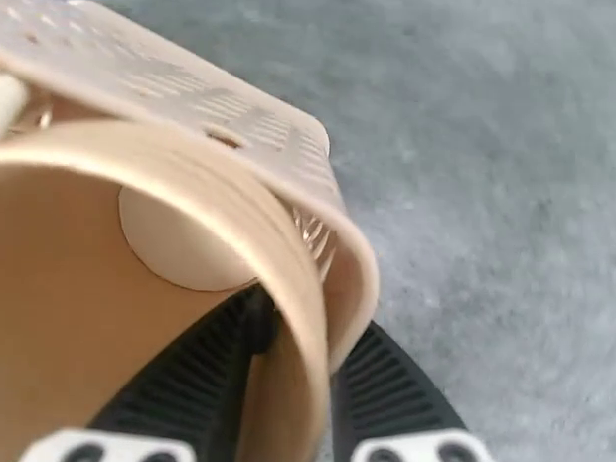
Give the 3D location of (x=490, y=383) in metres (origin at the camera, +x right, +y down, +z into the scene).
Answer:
(0.111, 0.092, 0.271)

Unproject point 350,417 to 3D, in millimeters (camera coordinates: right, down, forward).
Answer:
(8, 37, 88)

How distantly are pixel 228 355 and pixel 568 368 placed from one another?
0.248 metres

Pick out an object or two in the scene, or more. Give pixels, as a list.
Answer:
- paper cup [139,290]

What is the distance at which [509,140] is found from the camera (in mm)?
227

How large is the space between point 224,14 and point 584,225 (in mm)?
215

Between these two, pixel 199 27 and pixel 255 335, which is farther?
pixel 199 27

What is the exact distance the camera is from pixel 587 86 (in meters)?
0.220

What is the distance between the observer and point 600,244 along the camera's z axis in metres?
0.246

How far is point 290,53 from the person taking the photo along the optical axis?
0.213 m

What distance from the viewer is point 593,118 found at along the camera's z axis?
0.737 ft

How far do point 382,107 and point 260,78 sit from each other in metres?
0.061

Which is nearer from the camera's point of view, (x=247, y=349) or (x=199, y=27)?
(x=247, y=349)

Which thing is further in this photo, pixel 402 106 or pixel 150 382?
pixel 402 106

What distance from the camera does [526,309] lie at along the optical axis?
0.257 metres

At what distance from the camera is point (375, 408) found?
0.089 m

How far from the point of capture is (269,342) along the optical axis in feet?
0.403
